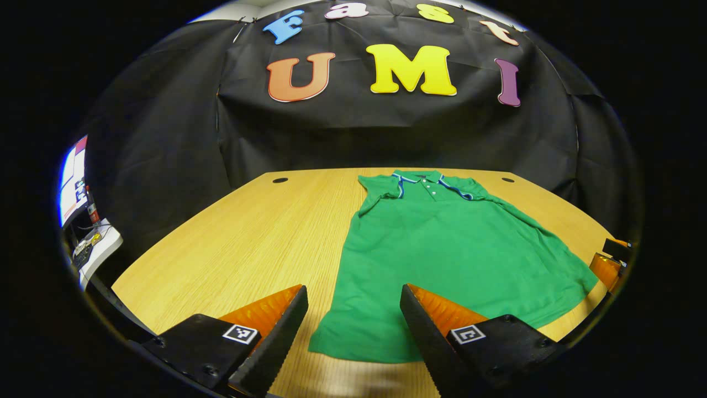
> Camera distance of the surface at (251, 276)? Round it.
20 centimeters.
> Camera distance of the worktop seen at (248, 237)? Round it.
28 centimeters.
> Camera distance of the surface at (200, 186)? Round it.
59 centimeters.
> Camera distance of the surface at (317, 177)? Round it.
58 centimeters.
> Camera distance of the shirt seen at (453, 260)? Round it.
20 centimeters.
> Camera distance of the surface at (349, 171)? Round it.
63 centimeters.
